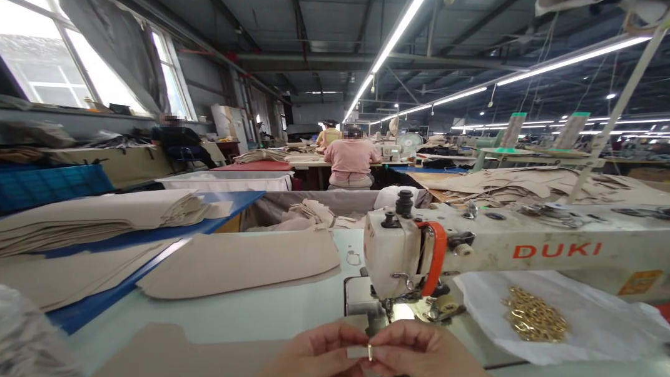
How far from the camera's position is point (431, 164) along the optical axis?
1892 millimetres

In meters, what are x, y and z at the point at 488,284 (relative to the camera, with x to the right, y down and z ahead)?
(0.276, 0.233, 0.310)

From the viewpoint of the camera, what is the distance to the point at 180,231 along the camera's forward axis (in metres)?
0.60

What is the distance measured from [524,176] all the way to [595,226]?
0.83 metres

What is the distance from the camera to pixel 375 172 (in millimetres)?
2061

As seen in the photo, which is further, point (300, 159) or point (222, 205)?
point (300, 159)

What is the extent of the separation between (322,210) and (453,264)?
56.5 centimetres

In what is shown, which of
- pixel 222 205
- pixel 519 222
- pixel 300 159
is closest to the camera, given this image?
pixel 519 222

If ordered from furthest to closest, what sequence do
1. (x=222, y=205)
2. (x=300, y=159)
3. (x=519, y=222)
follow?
1. (x=300, y=159)
2. (x=222, y=205)
3. (x=519, y=222)

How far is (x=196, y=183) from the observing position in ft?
4.63

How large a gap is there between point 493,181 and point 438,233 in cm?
98.3

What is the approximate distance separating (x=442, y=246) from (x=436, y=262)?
2.0 cm

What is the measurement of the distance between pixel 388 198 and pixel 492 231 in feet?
2.84

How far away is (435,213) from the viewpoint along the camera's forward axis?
0.723 ft

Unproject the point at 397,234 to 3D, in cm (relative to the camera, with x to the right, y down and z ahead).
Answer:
(6.1, 6.0, 18.5)

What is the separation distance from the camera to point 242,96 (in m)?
6.29

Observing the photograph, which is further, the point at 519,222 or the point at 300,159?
the point at 300,159

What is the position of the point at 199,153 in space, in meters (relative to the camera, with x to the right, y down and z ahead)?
(-1.976, -0.697, 3.501)

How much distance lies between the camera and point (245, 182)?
136.4cm

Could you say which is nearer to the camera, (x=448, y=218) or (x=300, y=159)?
(x=448, y=218)

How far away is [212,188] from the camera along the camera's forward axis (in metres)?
1.38

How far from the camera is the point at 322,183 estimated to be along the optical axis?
2.24m

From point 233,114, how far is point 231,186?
18.749ft
